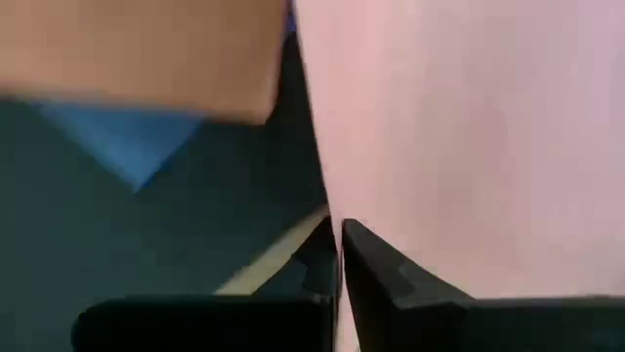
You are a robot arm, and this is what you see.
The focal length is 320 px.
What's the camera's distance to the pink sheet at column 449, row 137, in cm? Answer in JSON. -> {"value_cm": 13.6}
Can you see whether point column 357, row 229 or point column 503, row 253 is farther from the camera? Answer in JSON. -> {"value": "point column 503, row 253"}
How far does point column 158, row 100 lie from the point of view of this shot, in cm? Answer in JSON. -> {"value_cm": 10.8}
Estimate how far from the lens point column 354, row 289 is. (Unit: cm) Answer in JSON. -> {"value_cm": 8.3}
